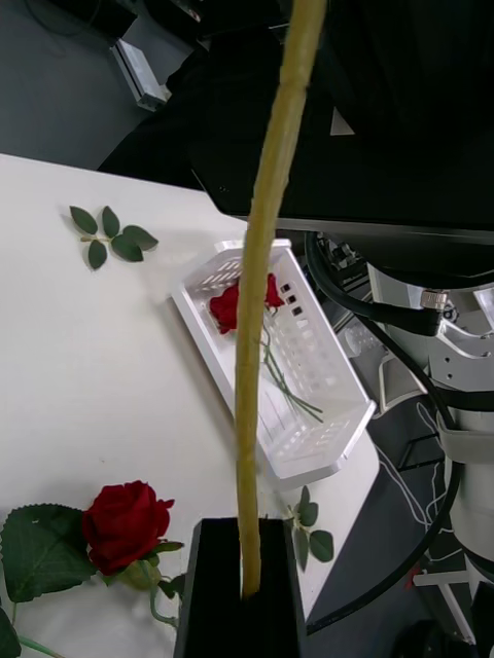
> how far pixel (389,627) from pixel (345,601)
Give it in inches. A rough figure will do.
approx 14 in
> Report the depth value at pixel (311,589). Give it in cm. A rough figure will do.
Approximately 59 cm.
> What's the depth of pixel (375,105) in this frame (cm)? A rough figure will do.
That's 7 cm.
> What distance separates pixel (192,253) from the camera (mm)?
Roughly 729 mm from the viewpoint.
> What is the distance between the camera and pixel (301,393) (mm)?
Close to 790 mm.
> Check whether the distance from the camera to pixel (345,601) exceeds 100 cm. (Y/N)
Y
